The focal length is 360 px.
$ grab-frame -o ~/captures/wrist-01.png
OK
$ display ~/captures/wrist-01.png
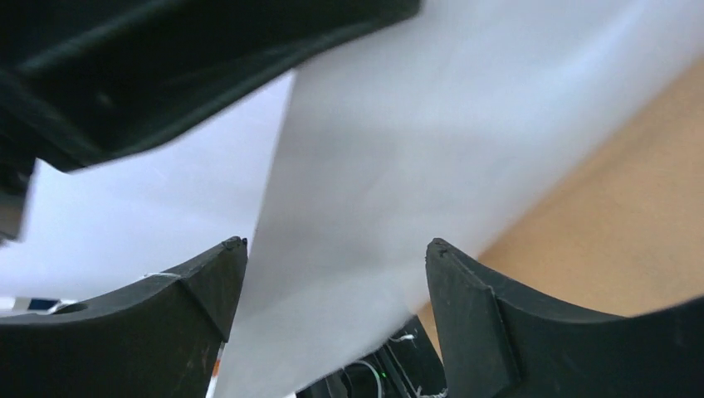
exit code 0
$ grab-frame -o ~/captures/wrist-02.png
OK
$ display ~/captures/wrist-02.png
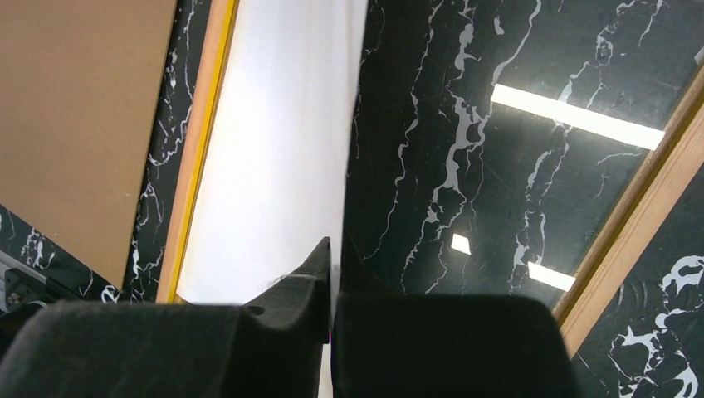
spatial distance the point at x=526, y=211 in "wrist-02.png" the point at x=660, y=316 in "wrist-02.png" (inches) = 4.1
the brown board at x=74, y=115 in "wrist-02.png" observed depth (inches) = 14.9
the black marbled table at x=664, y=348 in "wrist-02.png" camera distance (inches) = 9.0
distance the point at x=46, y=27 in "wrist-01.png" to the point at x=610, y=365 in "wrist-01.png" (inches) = 3.9
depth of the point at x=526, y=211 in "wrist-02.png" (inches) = 9.5
